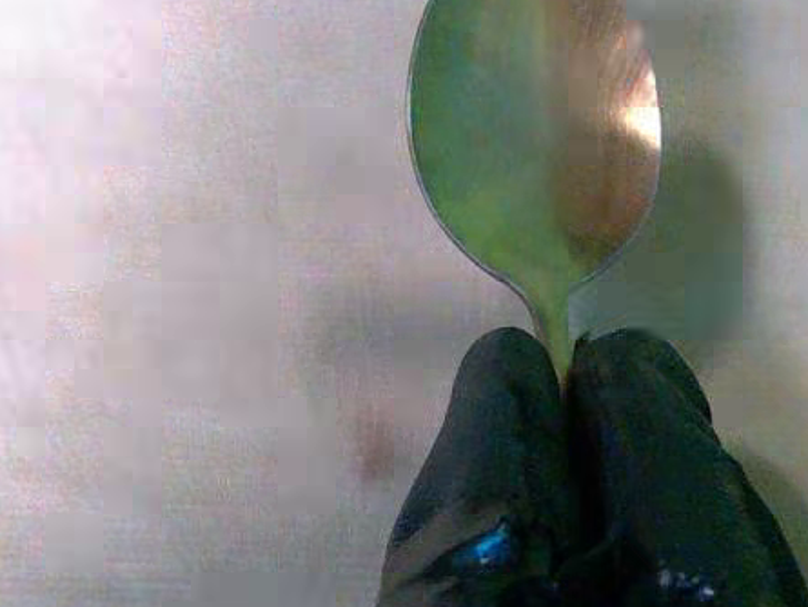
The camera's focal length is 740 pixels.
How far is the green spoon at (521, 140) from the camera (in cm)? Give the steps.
Physical size ≈ 4.0 cm
Endpoints: (411, 140), (660, 140)
Apparent size = 660 − 411 = 249 px
Distance from the camera = focal length × physical size / apparent size = 740 × 4.0 / 249 = 11.9 cm
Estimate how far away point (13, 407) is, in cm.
11.4
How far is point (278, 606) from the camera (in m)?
0.103
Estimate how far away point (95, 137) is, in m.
0.139
